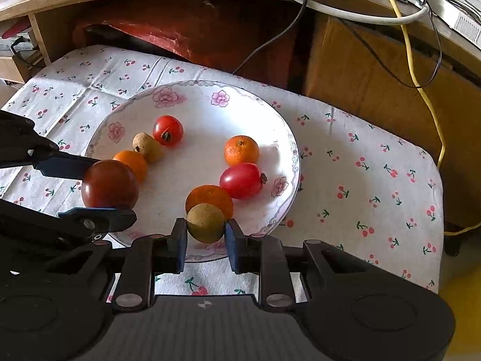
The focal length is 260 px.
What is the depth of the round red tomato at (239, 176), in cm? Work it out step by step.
Real span ≈ 3.0 cm
Edges: (230, 167), (256, 194)
Apparent span = √((256 − 230)² + (194 − 167)²) = 37 px
Depth = focal length × real span / apparent span = 260 × 3.0 / 37 = 21.1 cm
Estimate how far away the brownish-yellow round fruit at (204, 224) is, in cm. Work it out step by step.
Real span ≈ 2.2 cm
Edges: (203, 243), (207, 203)
Apparent span = √((207 − 203)² + (243 − 203)²) = 40 px
Depth = focal length × real span / apparent span = 260 × 2.2 / 40 = 14.3 cm
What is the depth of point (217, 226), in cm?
13.8
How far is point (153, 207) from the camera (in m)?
0.208
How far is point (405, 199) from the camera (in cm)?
19.9
